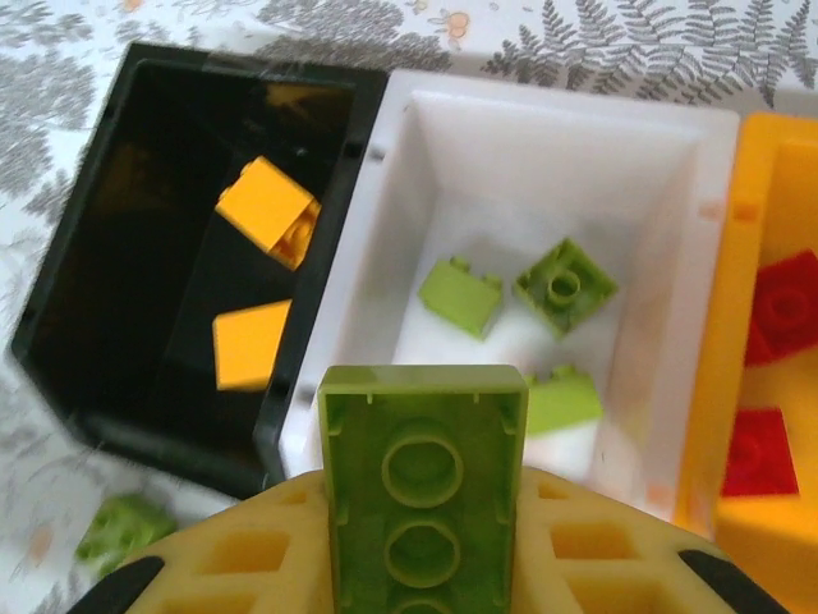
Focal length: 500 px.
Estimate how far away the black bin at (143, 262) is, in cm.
21.4
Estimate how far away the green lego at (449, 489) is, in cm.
7.6
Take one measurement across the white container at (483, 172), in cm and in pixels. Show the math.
Real span ≈ 12.0 cm
Edges: (332, 266), (703, 324)
Apparent span = √((703 - 332)² + (324 - 266)²) = 376 px
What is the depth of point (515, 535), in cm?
7.6
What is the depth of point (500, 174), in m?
0.220
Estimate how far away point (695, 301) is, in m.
0.150
